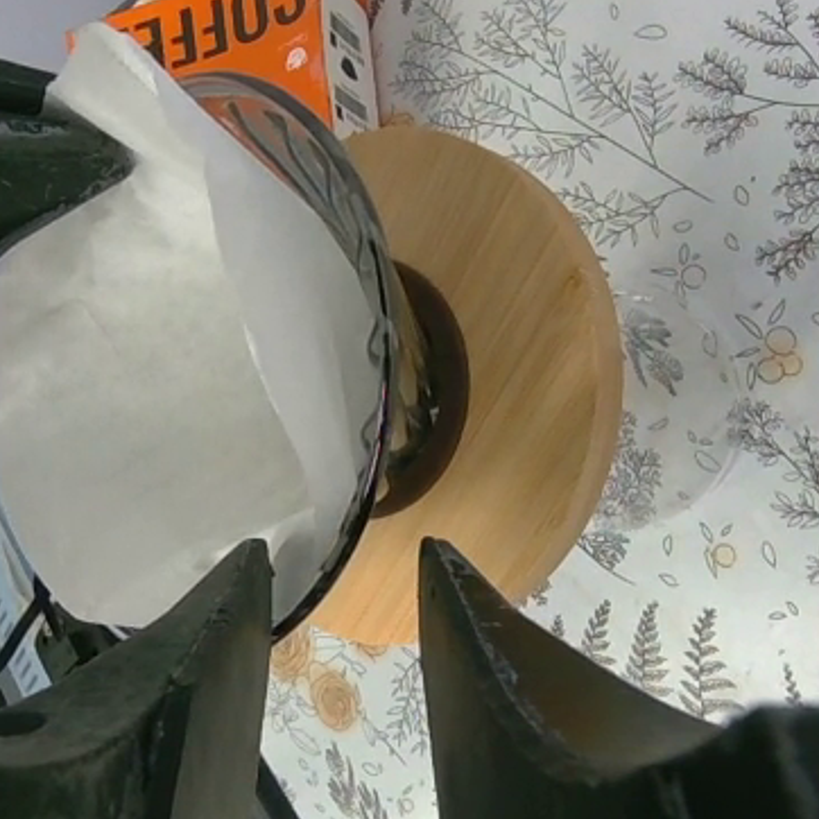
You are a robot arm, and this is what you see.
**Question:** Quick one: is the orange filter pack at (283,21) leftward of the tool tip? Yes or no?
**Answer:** yes

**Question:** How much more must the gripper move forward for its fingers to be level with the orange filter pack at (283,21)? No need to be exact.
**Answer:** 11 inches

